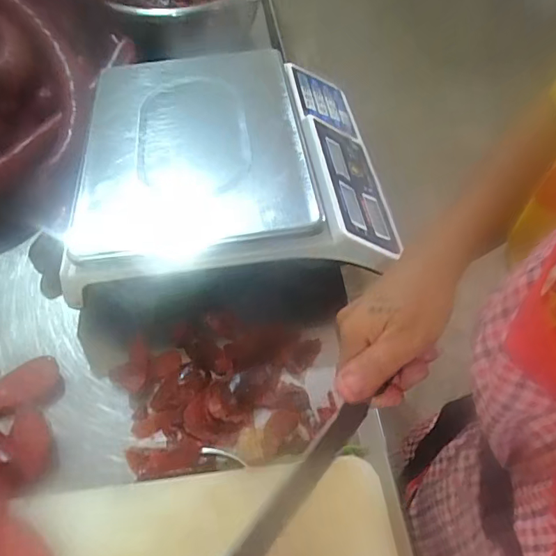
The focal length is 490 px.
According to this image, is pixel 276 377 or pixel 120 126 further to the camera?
pixel 120 126

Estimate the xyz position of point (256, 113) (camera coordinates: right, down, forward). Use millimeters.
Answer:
(-24, -177, 527)

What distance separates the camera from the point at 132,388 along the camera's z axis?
44.2 cm

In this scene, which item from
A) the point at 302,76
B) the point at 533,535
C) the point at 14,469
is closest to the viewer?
the point at 533,535

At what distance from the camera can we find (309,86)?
662 mm

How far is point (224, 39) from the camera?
0.849 meters

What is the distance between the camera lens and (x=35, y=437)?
40.8 cm

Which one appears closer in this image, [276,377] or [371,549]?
[371,549]

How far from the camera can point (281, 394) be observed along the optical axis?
1.427 ft

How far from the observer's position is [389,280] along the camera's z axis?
1.051 ft

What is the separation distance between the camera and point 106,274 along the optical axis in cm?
43.5

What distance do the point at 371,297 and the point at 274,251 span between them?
0.148 m

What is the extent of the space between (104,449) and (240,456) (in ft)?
0.383

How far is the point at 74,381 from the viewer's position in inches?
17.75

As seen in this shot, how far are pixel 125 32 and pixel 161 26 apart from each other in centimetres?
5.7

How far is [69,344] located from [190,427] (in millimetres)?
159

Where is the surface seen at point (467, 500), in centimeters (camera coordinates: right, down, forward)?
(12.7, 14.9, 32.5)

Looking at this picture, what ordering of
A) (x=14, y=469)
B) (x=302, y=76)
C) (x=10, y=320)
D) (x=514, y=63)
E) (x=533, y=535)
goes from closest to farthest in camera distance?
(x=533, y=535) → (x=14, y=469) → (x=10, y=320) → (x=302, y=76) → (x=514, y=63)

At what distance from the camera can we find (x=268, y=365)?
44.9 cm

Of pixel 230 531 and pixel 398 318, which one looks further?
pixel 230 531

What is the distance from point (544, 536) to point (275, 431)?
22.3 centimetres

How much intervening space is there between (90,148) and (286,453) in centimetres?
36.1

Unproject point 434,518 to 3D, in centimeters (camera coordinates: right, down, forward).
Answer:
(11.5, 17.7, 35.8)
